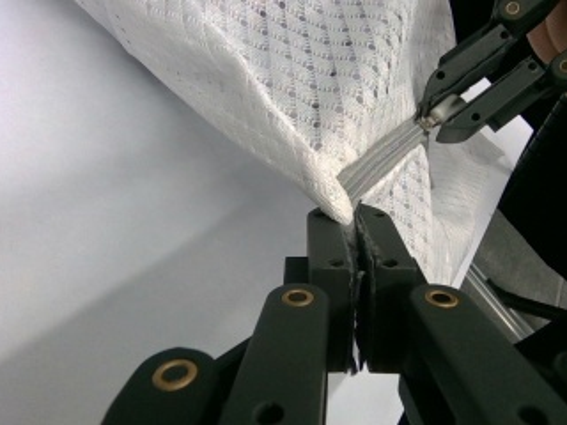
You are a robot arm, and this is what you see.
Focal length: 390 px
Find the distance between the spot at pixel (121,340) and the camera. 12.7 cm
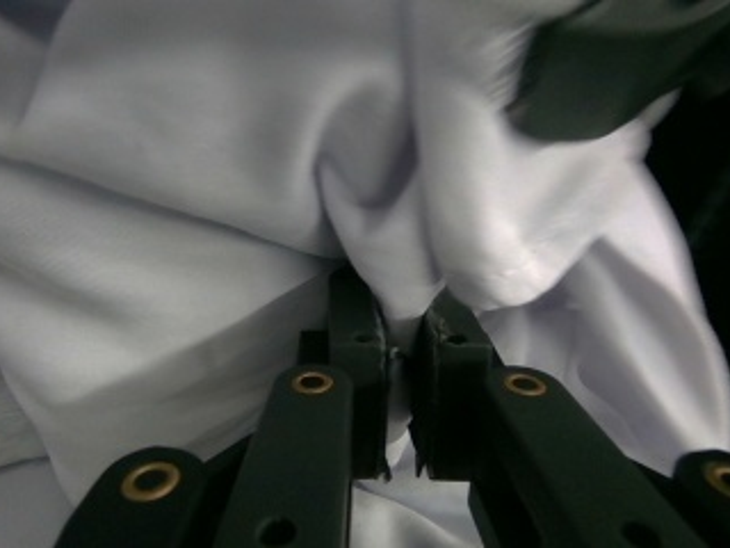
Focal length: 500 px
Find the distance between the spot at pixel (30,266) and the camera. 7.7 cm
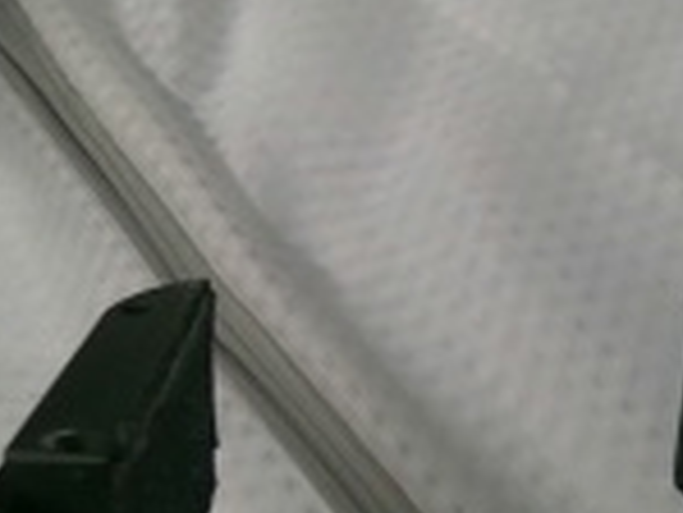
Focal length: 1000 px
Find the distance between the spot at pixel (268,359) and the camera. 19.3 cm
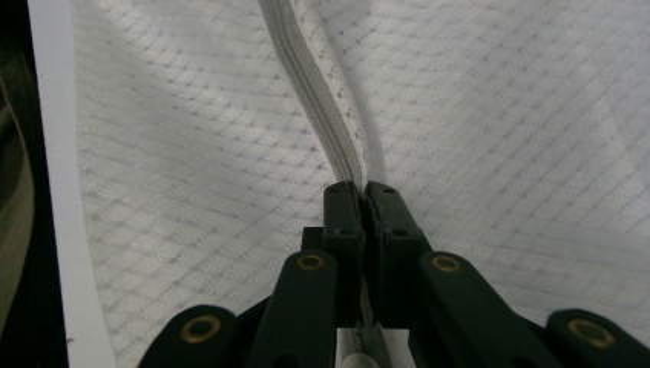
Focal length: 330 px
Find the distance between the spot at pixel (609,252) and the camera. 10.9 cm
